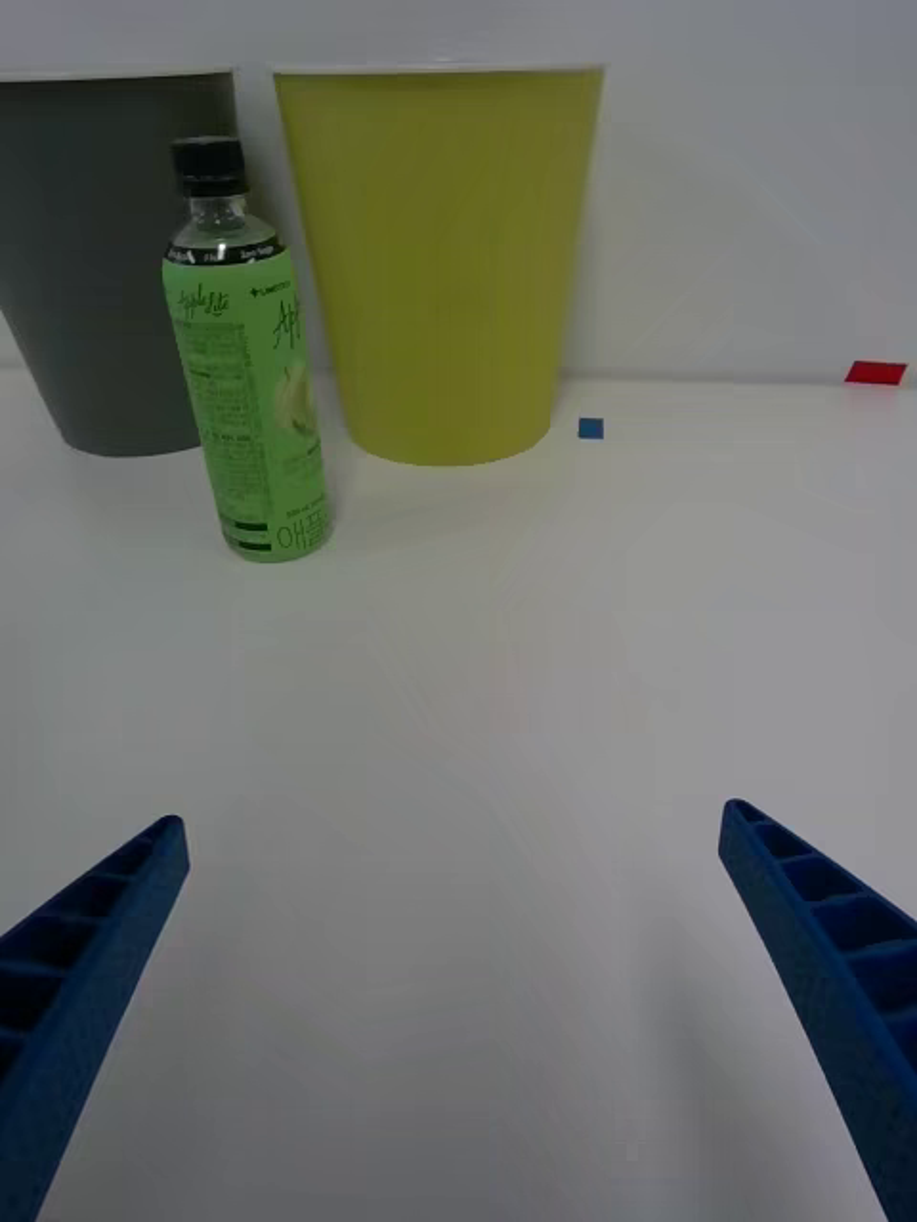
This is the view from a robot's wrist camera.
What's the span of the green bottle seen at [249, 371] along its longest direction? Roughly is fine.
0.21m.
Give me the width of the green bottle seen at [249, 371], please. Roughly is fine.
0.06m.
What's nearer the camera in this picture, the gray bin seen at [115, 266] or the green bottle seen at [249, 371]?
The green bottle.
